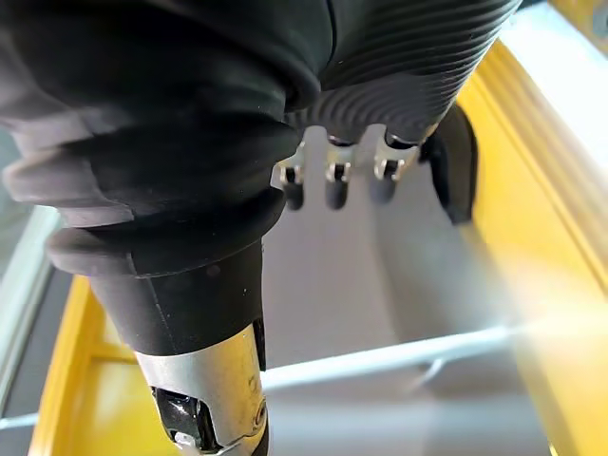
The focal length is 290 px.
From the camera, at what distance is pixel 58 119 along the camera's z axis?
0.144 feet

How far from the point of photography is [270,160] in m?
0.06

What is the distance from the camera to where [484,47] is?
76 mm

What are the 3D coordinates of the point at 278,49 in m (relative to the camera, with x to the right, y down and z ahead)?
(-0.003, -0.034, 0.051)

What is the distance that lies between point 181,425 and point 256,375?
0.02 metres

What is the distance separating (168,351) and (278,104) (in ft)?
0.21

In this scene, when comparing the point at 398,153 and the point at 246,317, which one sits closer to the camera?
the point at 246,317

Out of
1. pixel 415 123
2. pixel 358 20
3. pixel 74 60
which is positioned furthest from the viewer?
pixel 415 123

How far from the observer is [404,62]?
77 millimetres

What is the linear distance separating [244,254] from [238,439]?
0.206 ft

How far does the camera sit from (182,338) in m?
0.07

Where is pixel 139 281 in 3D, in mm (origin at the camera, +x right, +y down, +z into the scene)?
(-33, 9, 61)

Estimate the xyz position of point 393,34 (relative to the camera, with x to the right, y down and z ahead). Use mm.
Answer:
(23, -49, 68)

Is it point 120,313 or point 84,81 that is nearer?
point 84,81

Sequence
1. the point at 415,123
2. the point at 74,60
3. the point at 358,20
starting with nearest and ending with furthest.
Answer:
1. the point at 74,60
2. the point at 358,20
3. the point at 415,123

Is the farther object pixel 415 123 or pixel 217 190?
pixel 415 123

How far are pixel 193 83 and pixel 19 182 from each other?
0.116 ft

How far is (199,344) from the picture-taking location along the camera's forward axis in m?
0.07

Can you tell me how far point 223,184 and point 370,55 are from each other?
52 mm

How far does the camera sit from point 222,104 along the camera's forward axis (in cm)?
5.1

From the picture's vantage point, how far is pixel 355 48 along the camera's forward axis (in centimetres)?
7.0

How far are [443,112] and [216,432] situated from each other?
13.5cm

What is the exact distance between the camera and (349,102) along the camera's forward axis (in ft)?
0.31
